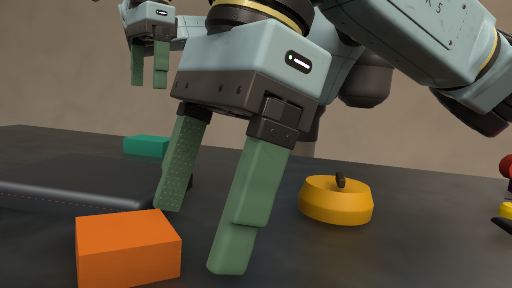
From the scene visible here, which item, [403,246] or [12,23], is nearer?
[403,246]

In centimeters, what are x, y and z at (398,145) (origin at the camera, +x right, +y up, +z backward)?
(143.4, -1.5, -334.3)

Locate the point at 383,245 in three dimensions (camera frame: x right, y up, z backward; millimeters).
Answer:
(96, -76, -250)

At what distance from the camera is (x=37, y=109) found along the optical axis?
391.1 cm

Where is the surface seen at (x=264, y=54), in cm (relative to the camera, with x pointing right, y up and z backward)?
(0.4, 4.4, -16.2)

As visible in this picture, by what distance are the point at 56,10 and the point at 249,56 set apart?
14.459 ft

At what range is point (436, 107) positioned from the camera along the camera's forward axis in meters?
3.237

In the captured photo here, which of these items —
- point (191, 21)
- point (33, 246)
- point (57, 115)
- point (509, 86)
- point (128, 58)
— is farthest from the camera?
point (57, 115)

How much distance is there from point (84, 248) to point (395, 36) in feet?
0.818

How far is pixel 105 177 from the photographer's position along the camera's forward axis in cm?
29.1

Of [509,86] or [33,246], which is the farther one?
[509,86]

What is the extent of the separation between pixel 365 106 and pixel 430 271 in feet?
2.241

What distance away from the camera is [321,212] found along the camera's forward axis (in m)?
0.272

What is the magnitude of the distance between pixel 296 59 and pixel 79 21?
4.225 metres

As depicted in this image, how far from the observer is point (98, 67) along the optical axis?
3716mm

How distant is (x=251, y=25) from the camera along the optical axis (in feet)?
0.573

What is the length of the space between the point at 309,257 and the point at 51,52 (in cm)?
441.2

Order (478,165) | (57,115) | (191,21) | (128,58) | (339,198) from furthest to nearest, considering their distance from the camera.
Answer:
(57,115), (128,58), (478,165), (191,21), (339,198)

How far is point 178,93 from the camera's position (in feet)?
0.778

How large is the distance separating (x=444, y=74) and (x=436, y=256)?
0.151 metres

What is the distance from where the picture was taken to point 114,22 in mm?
3612

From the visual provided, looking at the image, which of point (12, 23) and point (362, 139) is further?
point (12, 23)

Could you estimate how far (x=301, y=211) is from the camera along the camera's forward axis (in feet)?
0.956
